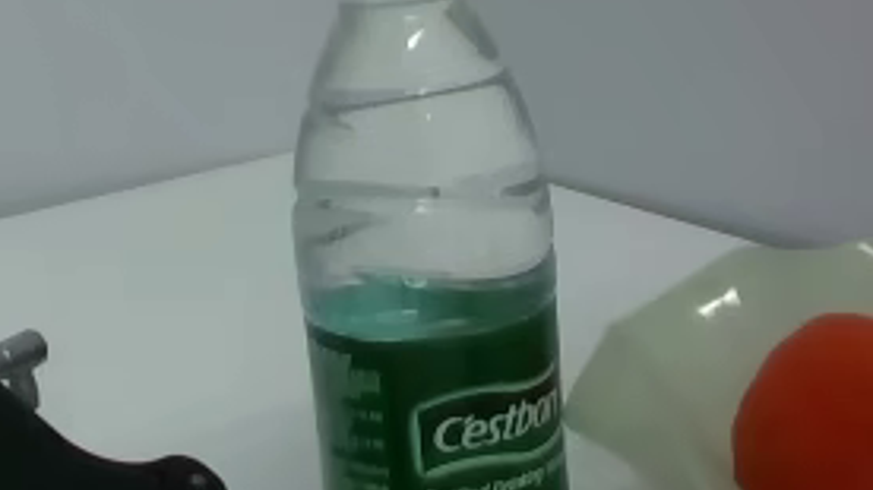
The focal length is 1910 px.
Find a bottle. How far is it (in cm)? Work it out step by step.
Position in the image: (425, 235)
Edges: (302, 281), (551, 256)
Size in pixels = √((551 - 302)² + (281 - 256)²) = 250 px
Physical size ≈ 5.7 cm
Distance = focal length × physical size / size in pixels = 1910 × 5.7 / 250 = 43.5 cm
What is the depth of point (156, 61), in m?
0.932
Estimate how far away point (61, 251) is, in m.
0.843
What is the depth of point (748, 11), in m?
0.717
